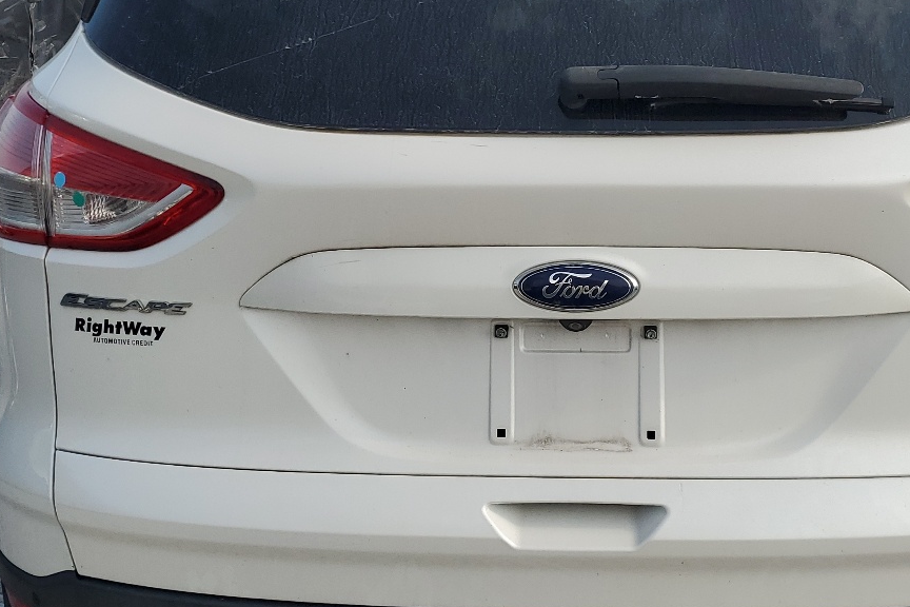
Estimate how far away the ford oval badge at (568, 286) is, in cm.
147.6
